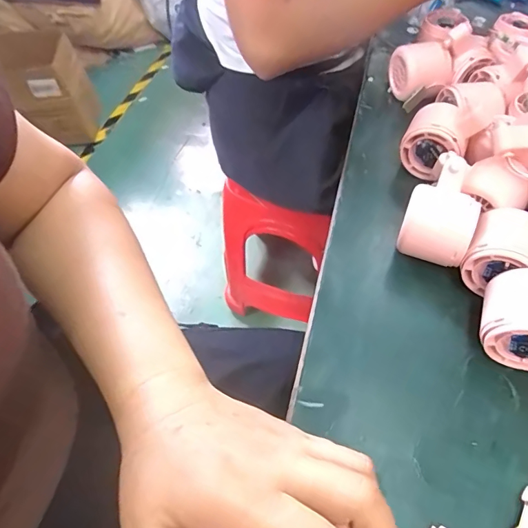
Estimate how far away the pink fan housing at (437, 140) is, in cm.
40.1
